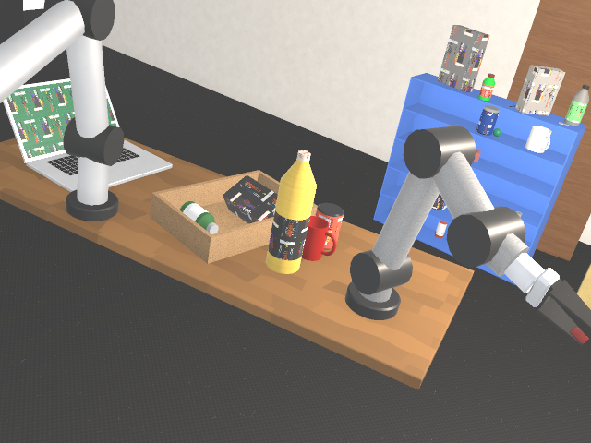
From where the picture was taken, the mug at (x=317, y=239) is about 162 cm away.
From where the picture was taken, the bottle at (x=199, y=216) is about 164 cm away.
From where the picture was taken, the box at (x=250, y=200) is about 173 cm away.
